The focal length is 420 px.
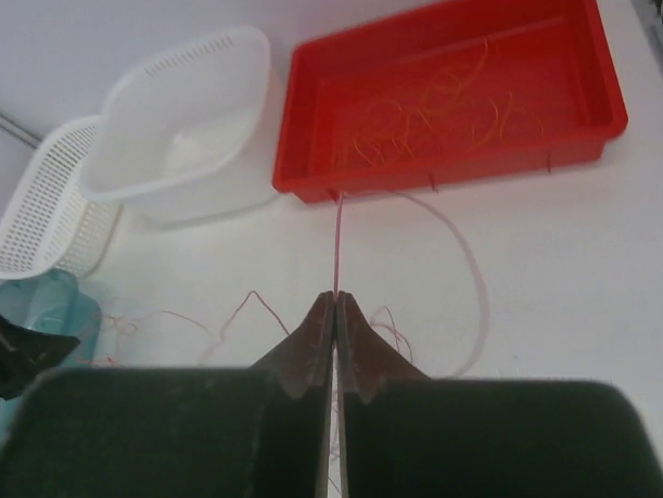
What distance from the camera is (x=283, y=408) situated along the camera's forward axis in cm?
4.3

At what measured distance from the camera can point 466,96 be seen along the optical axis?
2.047 ft

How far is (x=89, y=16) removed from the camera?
68.0cm

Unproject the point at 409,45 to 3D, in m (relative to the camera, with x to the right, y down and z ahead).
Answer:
(0.127, -0.330, 0.681)

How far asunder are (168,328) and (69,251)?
0.769 feet

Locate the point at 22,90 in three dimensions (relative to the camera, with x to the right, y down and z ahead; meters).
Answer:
(-0.606, -0.310, 0.831)

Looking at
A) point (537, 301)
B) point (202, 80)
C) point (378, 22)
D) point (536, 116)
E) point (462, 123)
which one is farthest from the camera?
point (202, 80)

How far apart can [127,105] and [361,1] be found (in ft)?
1.488

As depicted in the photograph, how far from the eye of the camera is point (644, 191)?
0.475m

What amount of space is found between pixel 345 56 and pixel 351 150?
0.173m

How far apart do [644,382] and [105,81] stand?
0.950 m

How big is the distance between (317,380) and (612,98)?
0.527 metres

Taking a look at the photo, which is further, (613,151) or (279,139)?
(279,139)

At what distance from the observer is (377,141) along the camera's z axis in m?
0.654

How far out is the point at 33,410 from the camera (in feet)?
0.107

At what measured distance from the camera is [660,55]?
550 mm

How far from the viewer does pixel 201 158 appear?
31.81 inches

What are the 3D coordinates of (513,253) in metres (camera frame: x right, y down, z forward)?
(0.220, 0.005, 0.506)

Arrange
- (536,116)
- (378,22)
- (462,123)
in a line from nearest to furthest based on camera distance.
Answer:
(536,116), (462,123), (378,22)

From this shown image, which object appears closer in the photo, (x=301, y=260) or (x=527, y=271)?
(x=527, y=271)

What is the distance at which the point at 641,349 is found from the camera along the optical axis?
416 millimetres

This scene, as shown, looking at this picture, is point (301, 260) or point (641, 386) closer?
point (641, 386)

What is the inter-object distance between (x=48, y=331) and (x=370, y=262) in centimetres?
63.4
